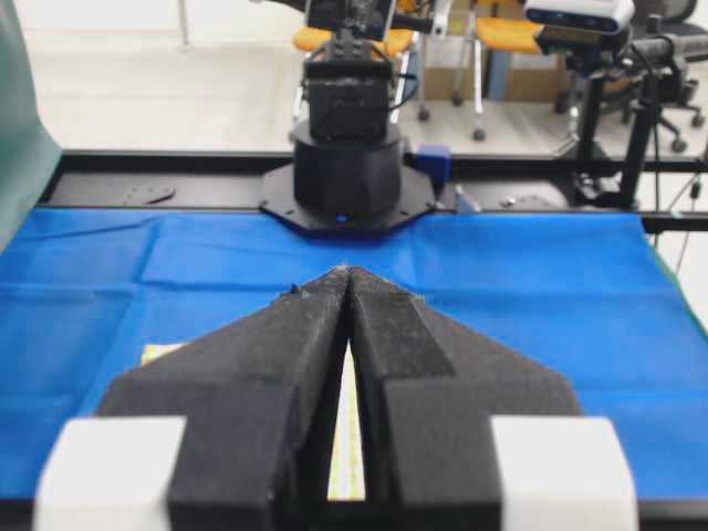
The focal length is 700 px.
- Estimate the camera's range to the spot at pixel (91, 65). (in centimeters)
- 403.9 centimeters.
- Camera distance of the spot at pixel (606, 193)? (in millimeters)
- 844 millimeters.
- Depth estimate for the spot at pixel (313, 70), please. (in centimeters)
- 66.9 centimeters.
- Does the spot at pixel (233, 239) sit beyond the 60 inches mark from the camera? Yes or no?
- No.
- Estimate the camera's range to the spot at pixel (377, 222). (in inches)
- 29.1 inches.
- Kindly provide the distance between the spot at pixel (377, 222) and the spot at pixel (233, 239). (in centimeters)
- 15.3 centimeters.
